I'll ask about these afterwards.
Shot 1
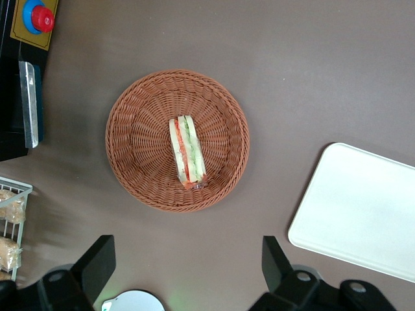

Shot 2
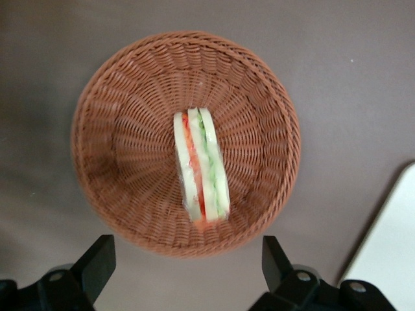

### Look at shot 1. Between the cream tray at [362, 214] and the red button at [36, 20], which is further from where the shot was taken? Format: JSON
{"answer": "cream tray"}

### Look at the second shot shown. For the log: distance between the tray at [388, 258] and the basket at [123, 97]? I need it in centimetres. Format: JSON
{"answer_cm": 46.9}

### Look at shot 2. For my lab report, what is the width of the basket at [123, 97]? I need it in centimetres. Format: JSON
{"answer_cm": 28.4}

